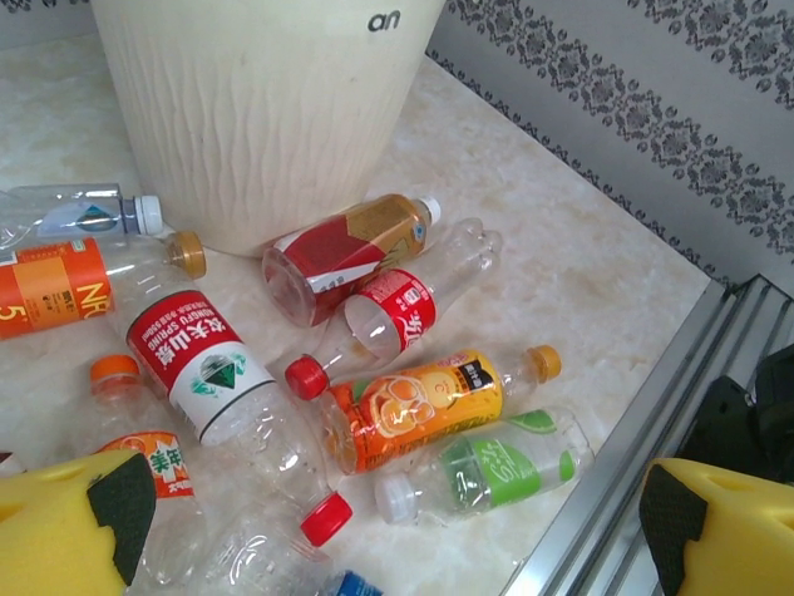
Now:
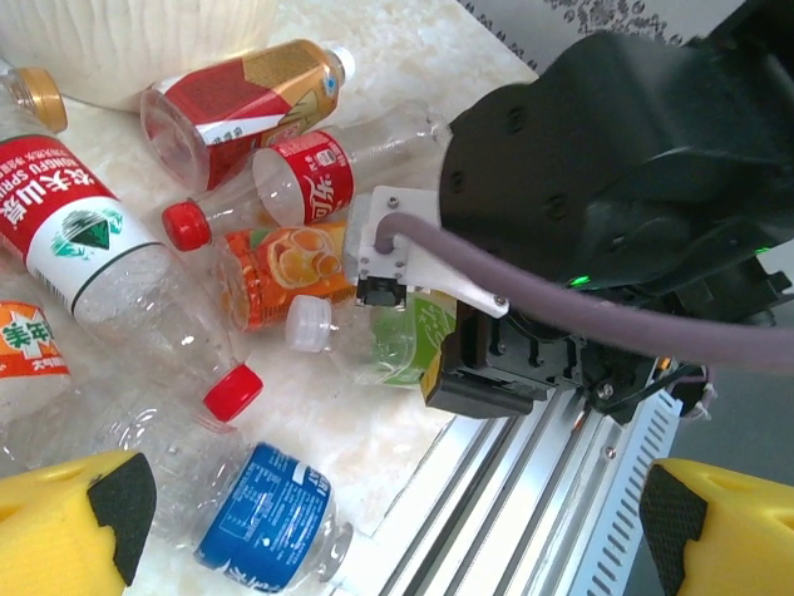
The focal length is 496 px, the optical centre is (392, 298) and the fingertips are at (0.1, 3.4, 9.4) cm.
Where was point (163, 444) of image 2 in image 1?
[261, 563]
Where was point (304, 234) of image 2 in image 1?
[399, 383]
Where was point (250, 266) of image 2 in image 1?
[356, 421]
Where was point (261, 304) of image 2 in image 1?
[366, 453]
